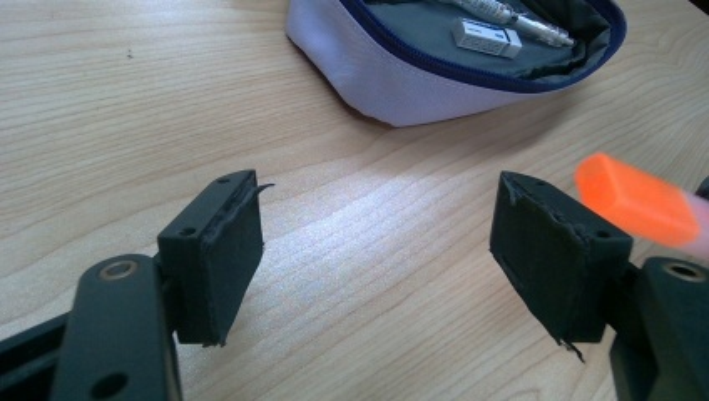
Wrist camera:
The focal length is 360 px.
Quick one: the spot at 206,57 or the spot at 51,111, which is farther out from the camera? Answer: The spot at 206,57
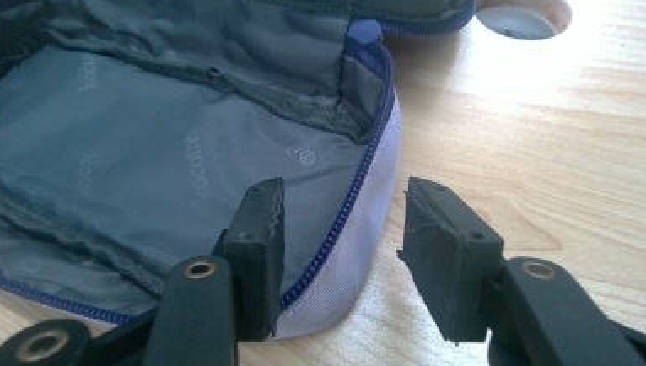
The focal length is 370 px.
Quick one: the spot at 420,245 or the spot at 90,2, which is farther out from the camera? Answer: The spot at 90,2
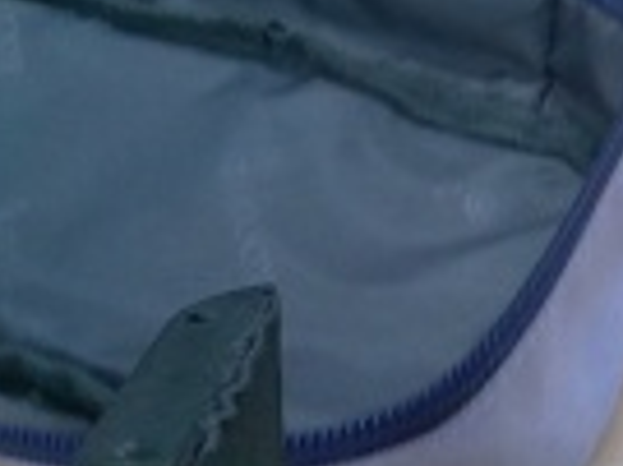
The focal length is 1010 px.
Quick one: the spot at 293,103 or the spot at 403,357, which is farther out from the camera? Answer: The spot at 293,103
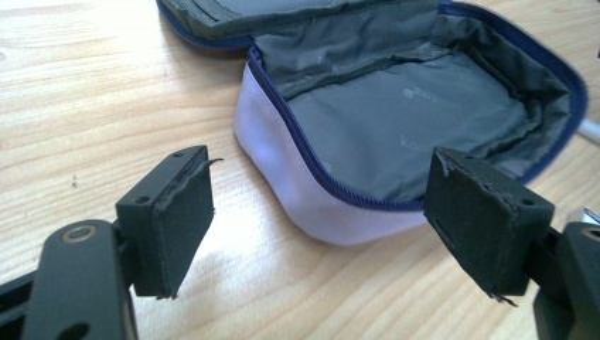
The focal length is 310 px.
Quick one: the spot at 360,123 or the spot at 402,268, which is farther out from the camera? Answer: The spot at 360,123
